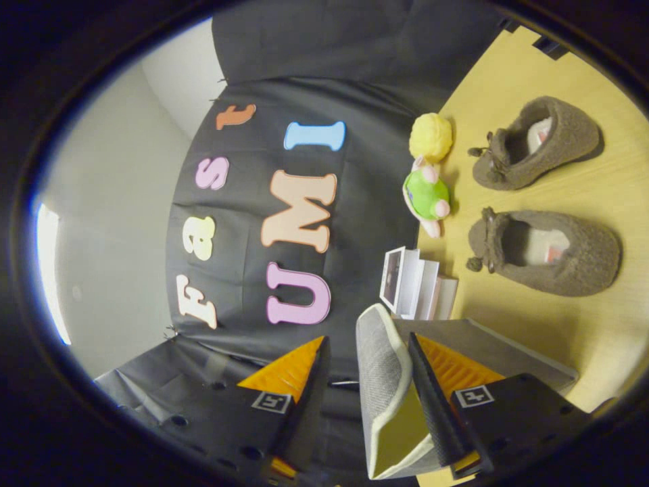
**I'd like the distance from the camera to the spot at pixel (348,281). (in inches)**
Roughly 38.3 inches

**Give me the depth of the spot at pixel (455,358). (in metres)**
Roughly 0.088 metres

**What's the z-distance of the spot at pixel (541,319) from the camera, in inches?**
Roughly 5.7 inches

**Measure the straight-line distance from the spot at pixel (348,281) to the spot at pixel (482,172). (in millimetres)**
Roughly 807 millimetres

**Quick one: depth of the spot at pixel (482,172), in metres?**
Roughly 0.237 metres

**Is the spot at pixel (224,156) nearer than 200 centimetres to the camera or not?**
Yes

